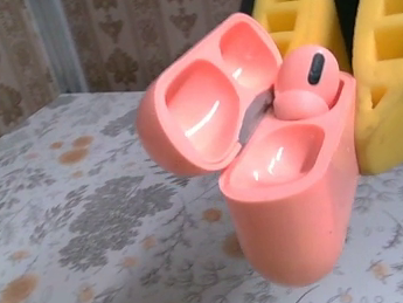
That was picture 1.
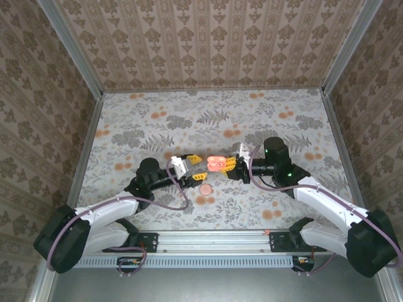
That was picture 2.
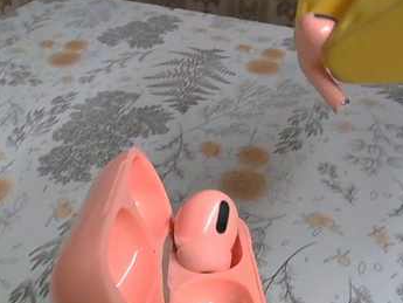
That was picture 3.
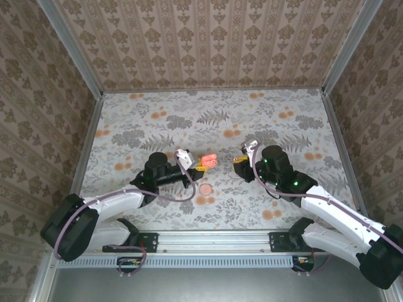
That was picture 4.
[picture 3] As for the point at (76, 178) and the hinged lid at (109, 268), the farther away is the point at (76, 178).
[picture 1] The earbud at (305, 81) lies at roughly 10.7 cm from the camera.
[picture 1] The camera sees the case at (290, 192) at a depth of 8.1 cm.
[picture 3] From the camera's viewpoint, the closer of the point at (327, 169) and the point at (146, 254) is the point at (146, 254).
